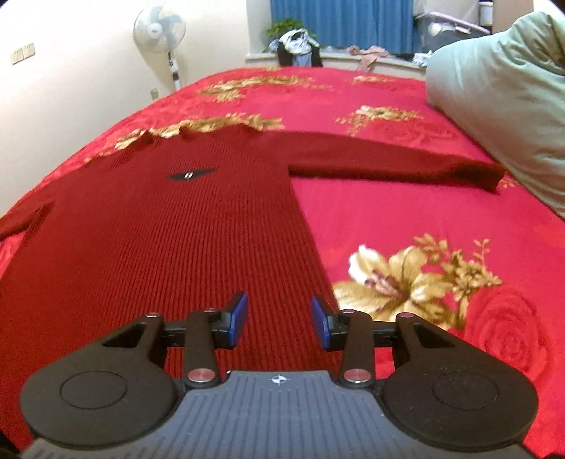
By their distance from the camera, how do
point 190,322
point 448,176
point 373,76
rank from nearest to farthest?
point 190,322, point 448,176, point 373,76

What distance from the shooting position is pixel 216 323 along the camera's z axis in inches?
3.67

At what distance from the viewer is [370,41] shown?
181.9cm

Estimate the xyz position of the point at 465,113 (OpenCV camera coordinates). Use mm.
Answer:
(510, -337, 534)

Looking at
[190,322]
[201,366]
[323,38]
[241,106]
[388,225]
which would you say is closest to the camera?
[201,366]

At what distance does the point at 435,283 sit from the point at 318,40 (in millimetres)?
2594

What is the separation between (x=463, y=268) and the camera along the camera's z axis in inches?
9.94

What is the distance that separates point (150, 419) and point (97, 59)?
2064 mm

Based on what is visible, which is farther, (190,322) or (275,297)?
(275,297)

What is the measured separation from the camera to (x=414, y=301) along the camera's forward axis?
0.750 feet

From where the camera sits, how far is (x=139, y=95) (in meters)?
1.671

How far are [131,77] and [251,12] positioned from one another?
106.8cm

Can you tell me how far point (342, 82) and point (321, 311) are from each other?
1128 mm

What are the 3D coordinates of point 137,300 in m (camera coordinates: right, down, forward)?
(-0.145, 0.065, 0.237)

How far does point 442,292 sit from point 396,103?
2.482 feet

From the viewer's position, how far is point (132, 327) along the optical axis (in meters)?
0.078

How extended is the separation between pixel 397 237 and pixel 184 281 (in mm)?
244

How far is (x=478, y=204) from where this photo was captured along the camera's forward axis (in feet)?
1.131

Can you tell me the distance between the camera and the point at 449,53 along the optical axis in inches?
21.91

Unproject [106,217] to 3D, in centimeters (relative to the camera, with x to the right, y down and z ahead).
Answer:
(-26.2, -2.9, 33.8)

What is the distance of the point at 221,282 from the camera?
25.0cm

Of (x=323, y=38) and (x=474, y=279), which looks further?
(x=323, y=38)

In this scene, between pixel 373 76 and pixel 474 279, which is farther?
pixel 373 76
